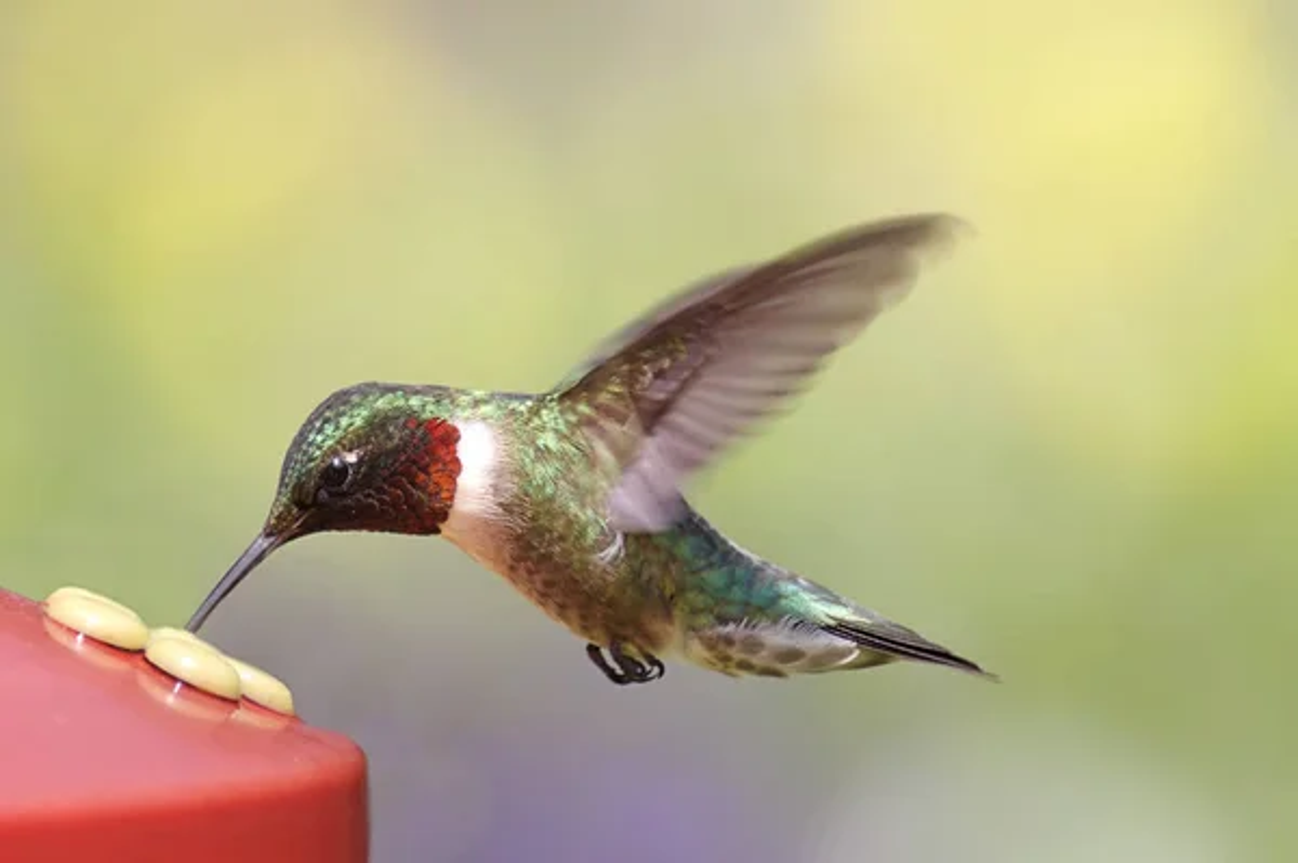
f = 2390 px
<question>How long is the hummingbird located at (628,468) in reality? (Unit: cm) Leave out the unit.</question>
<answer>8.8</answer>
